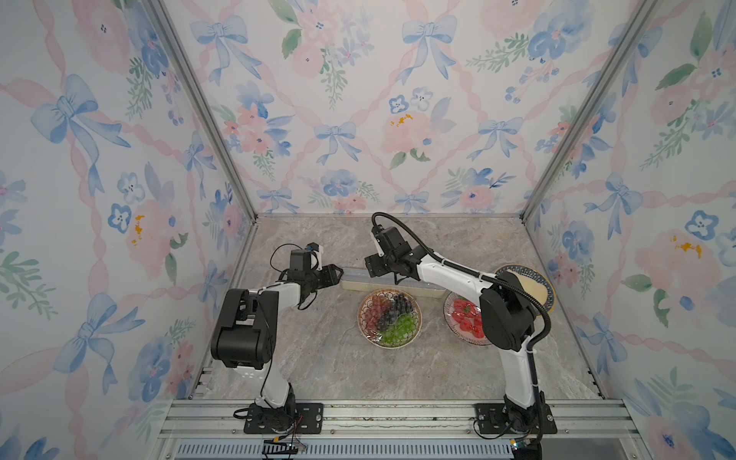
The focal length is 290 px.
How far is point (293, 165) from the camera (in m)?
1.082
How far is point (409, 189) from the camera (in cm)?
117.9
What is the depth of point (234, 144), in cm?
101.2
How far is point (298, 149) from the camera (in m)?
1.034
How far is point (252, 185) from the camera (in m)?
1.154
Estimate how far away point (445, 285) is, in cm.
64.1
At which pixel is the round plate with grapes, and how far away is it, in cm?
(390, 310), 89.6 cm
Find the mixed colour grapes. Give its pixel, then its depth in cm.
(382, 311), 92.6 cm
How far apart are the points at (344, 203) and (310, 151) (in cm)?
27.1
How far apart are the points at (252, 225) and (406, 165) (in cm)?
71.7
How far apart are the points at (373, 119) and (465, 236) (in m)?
0.581
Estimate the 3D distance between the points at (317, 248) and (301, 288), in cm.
21.9
